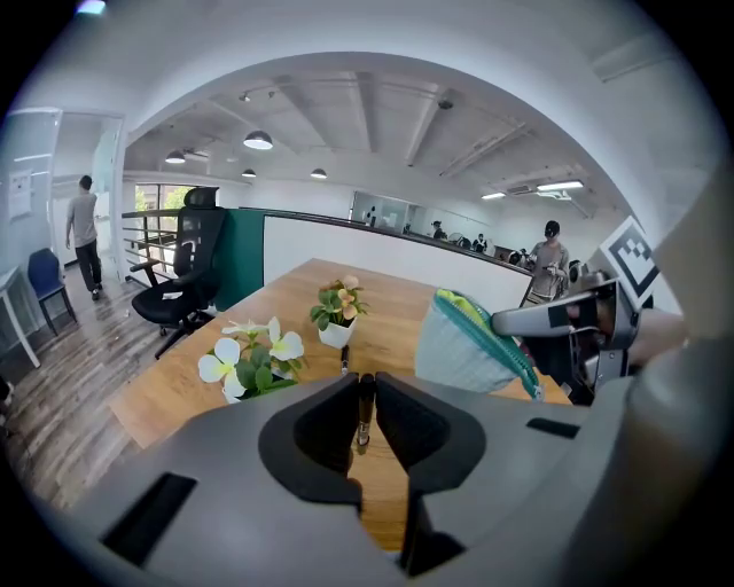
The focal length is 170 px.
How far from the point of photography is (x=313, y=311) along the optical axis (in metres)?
0.336

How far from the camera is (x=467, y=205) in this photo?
16.190 ft

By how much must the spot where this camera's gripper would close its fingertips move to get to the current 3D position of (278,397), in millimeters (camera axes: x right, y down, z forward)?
(-50, -1, -40)

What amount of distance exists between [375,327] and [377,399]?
0.382 metres

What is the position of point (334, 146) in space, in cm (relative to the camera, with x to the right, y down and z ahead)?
(-97.6, -452.1, 451.1)

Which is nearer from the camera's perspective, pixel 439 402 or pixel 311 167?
pixel 439 402

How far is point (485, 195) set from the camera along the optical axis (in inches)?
184.51

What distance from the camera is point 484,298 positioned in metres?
0.989

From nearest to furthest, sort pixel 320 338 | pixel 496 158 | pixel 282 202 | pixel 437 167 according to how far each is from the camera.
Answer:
pixel 320 338 → pixel 496 158 → pixel 437 167 → pixel 282 202

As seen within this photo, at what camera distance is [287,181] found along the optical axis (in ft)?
17.023

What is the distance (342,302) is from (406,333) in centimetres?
24.4

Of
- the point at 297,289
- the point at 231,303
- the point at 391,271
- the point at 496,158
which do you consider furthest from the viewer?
the point at 496,158

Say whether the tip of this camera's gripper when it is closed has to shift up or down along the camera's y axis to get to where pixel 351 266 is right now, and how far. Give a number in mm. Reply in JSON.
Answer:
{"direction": "up", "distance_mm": 182}

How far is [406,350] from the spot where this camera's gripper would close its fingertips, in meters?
0.330

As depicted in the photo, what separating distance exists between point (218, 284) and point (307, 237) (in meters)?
0.800

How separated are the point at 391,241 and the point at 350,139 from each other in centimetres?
512.3

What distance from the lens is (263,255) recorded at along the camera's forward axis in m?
1.019

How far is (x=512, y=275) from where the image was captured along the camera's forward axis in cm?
91.2

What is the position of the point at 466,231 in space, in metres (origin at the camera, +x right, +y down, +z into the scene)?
(3.413, -1.961, 5.210)

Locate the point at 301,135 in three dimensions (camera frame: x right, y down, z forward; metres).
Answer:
(-1.797, -4.299, 3.737)

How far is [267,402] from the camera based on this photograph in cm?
6.4

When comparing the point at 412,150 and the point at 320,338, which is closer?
the point at 320,338

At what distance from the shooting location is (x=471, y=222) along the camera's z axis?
5110 millimetres

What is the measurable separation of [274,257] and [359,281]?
61.1 cm

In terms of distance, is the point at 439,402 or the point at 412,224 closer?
the point at 439,402

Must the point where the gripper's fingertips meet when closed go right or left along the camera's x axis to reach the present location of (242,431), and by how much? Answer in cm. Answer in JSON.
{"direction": "left", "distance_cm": 5.1}

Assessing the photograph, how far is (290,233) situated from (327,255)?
10.20 inches
